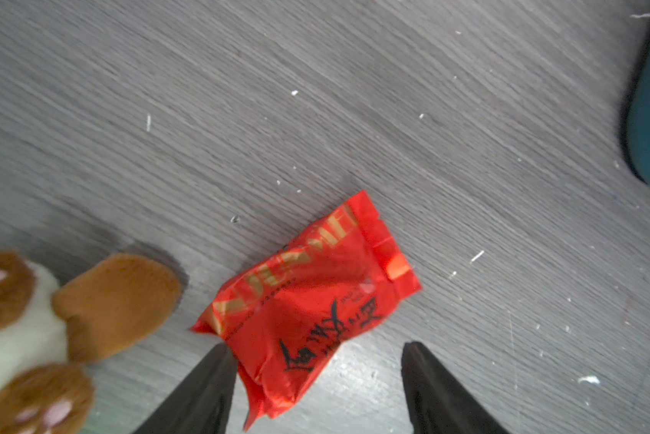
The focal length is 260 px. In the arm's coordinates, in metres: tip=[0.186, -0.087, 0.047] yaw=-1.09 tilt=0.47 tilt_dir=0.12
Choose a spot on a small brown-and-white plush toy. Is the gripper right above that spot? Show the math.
Small brown-and-white plush toy: at (21, 330)
Where the gripper would land: (308, 348)
Offset right in the picture ≈ -0.102 m
Offset up in the picture ≈ 0.012 m
Picture right, in the arm's axes = (cos(yaw), sin(yaw)) = (cos(-1.09), sin(-1.09)) = (0.462, -0.887)
Picture up, in the arm's axes = (-sin(yaw), cos(yaw)) = (0.887, 0.462)
Move = offset right × picture right + offset up × picture up = -0.102 × (0.462, -0.887) + 0.012 × (0.887, 0.462) = (-0.036, 0.096) m
Goal = tip + move = (0.186, -0.087) + (-0.036, 0.096) = (0.150, 0.009) m
Distance to move = √((-0.036)² + 0.096²) = 0.103 m
Lined up (within 0.02 m)? 0.103 ≥ 0.02, so no
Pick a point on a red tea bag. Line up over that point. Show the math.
Red tea bag: at (333, 284)
Where the gripper would land: (308, 348)
Offset right in the picture ≈ 0.012 m
Offset up in the picture ≈ 0.022 m
Picture right, in the arm's axes = (cos(yaw), sin(yaw)) = (cos(-1.09), sin(-1.09)) = (0.462, -0.887)
Picture up, in the arm's axes = (-sin(yaw), cos(yaw)) = (0.887, 0.462)
Move = offset right × picture right + offset up × picture up = 0.012 × (0.462, -0.887) + 0.022 × (0.887, 0.462) = (0.025, 0.000) m
Goal = tip + move = (0.186, -0.087) + (0.025, 0.000) = (0.211, -0.087) m
Distance to move = √(0.025² + 0.000²) = 0.025 m
Lined up already (within 0.02 m)? 0.025 ≥ 0.02, so no
